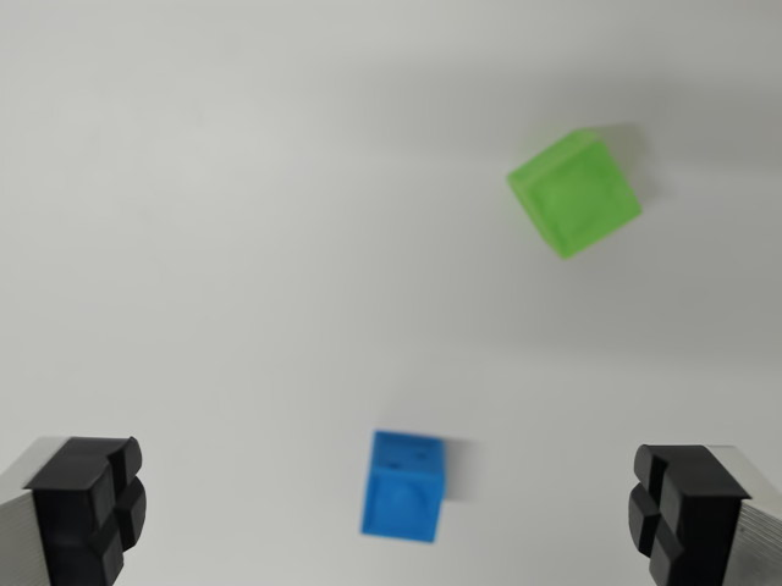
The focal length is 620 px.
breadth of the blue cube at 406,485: 5.6 cm
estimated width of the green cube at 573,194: 5.8 cm
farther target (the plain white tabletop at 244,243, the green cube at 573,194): the plain white tabletop
